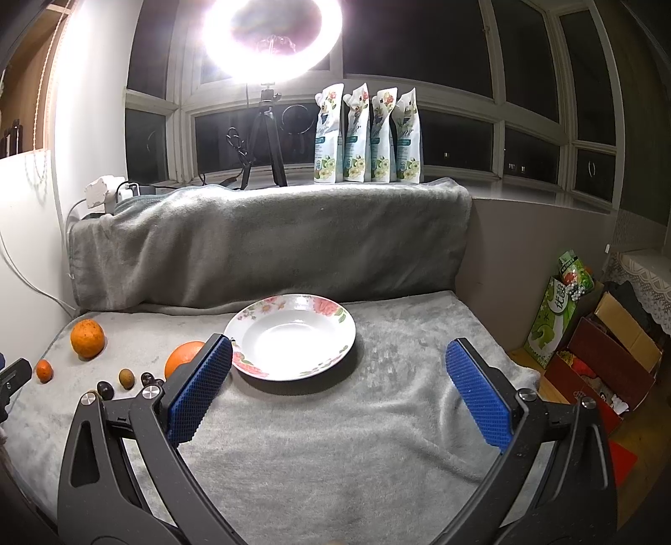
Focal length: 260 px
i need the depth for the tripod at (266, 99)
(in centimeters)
40.8 cm

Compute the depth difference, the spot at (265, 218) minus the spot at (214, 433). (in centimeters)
17.1 cm

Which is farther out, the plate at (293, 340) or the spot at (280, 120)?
the spot at (280, 120)

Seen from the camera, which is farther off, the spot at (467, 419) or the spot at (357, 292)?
the spot at (357, 292)

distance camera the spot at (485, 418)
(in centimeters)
7.0 cm

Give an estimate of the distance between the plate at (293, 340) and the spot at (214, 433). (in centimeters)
17.4 cm

